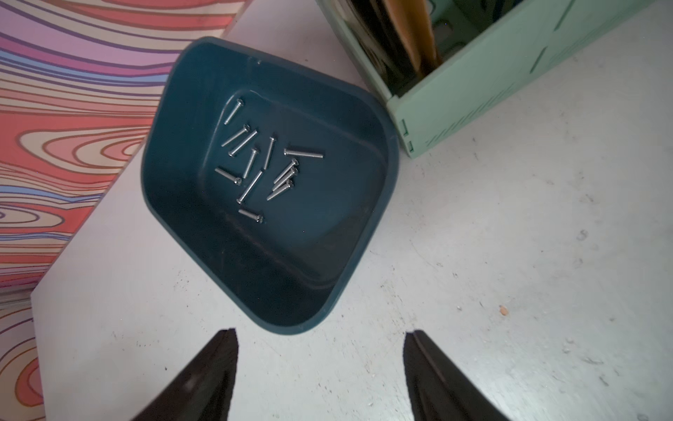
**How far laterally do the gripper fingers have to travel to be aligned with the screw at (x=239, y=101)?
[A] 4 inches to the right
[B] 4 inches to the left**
B

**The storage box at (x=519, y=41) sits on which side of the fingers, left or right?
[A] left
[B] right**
B

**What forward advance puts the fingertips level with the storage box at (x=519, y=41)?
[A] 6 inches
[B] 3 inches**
B

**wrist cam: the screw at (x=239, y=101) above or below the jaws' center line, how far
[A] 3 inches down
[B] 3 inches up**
B

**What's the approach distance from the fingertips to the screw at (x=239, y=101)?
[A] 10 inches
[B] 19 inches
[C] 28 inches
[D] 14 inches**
A

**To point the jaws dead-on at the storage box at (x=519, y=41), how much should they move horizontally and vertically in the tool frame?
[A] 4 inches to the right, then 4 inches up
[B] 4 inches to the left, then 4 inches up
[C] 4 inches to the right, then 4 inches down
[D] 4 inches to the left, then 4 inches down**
A

